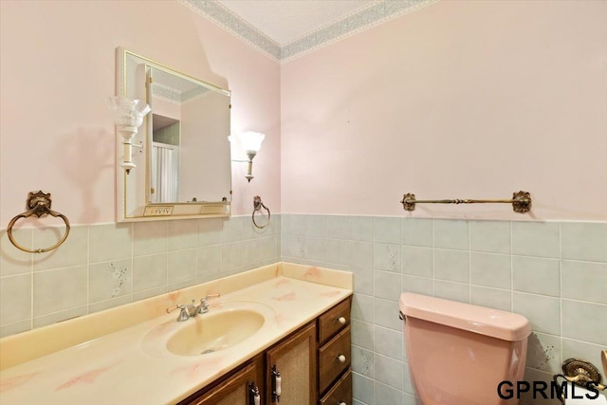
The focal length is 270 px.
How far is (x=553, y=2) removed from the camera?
1.06 meters

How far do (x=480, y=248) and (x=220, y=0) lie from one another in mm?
1813

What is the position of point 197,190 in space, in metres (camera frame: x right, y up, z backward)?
(-0.53, 0.06, -1.35)

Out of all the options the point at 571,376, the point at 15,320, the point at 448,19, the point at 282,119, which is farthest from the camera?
the point at 282,119

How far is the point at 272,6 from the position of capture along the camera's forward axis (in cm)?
148

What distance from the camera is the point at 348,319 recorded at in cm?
152

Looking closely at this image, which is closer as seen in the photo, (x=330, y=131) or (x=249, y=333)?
(x=249, y=333)

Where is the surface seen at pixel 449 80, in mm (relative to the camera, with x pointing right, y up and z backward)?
(699, 587, -1278)

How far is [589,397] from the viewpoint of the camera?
0.91 metres

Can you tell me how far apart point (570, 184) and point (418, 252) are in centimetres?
64

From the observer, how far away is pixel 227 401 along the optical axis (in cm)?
82

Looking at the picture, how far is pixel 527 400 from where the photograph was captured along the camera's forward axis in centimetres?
109

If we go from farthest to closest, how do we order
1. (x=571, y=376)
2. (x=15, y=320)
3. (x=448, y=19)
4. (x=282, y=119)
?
(x=282, y=119) → (x=448, y=19) → (x=571, y=376) → (x=15, y=320)

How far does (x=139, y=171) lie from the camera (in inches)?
44.6

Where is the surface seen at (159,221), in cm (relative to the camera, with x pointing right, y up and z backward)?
(-65, -9, -120)

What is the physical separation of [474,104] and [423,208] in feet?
1.71

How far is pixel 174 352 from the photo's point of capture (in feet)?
3.41

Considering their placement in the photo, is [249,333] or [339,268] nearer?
[249,333]

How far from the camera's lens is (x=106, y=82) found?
1.04 m

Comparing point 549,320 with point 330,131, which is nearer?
point 549,320

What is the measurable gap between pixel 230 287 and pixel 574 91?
1.76m

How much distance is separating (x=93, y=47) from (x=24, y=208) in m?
0.63

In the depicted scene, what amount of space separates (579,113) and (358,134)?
0.91m
